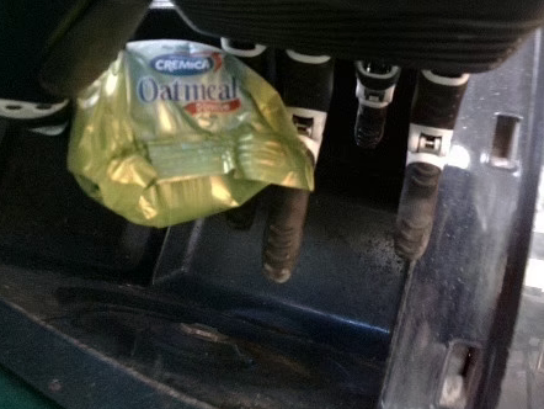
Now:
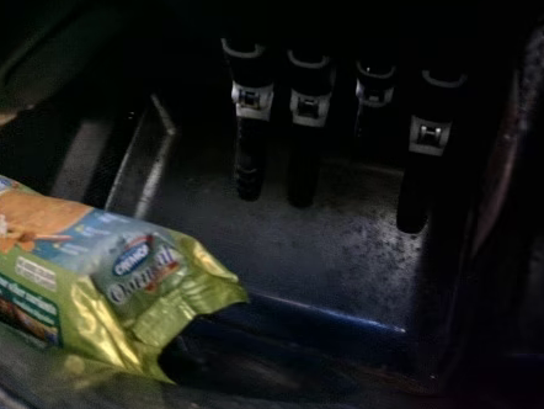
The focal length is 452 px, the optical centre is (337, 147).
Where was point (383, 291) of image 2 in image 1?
[376, 302]
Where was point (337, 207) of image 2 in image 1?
[343, 238]
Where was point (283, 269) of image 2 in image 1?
[303, 284]
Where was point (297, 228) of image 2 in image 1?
[312, 253]
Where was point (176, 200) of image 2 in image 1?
[219, 229]
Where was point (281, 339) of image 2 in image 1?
[301, 337]
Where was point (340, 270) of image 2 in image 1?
[344, 286]
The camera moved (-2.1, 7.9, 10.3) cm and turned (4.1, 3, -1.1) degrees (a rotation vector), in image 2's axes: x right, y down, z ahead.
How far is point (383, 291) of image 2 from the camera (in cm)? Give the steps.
In image 1: (376, 302)
Lens distortion: too large to triangulate
Depth by eye ≈ 31.5 cm
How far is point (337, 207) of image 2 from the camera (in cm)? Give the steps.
In image 1: (343, 238)
Lens distortion: small
With the camera's turn undone = (343, 238) rotated by (-4.1, -3, 1.1) degrees = (317, 272)
Disparity in y = 272 - 207 = 65 px
Pixels from centre = 272 - 147 = 125 px
Depth = (focal length * move down - pixels from centre * move ahead) / disparity = (452 * 7.9 - 125 * 10.3) / 65 = (3570.8 - 1287.5) / 65 = 2283.3 / 65 = 35.1 cm
